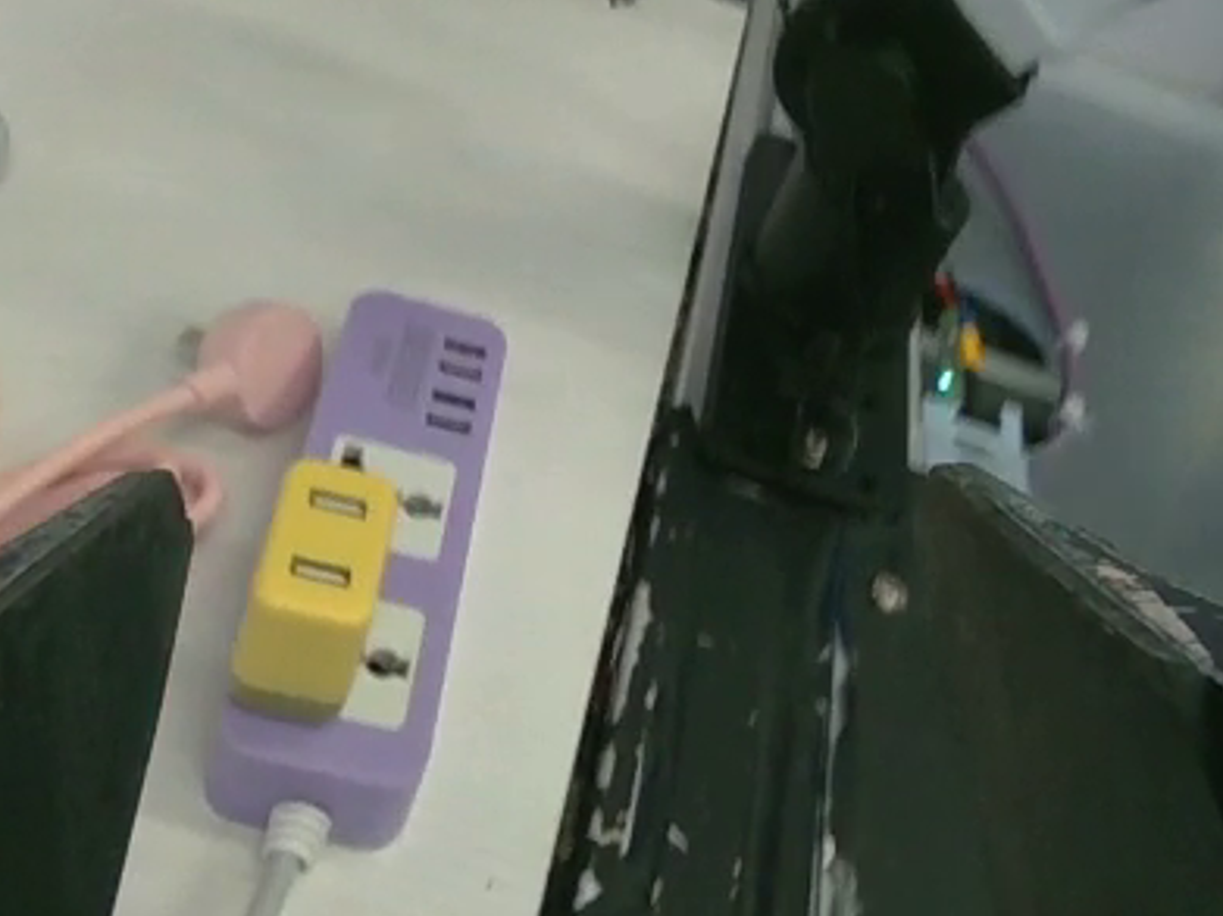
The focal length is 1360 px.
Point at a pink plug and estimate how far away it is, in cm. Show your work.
Location: (258, 345)
Edge pixels: (256, 304), (256, 429)
Size in pixels = 429 - 304 = 125 px
True size ≈ 3.6 cm
Distance from the camera = focal length * true size / size in pixels = 1360 * 3.6 / 125 = 39.2 cm
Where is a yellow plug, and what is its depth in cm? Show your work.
Location: (301, 633)
Edge pixels: (281, 717), (347, 466)
Size in pixels = sqrt((347 - 281)^2 + (717 - 466)^2) = 260 px
True size ≈ 5.7 cm
Distance from the camera = focal length * true size / size in pixels = 1360 * 5.7 / 260 = 29.8 cm
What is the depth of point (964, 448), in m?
0.48
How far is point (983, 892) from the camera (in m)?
0.35
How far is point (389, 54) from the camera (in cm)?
56.0
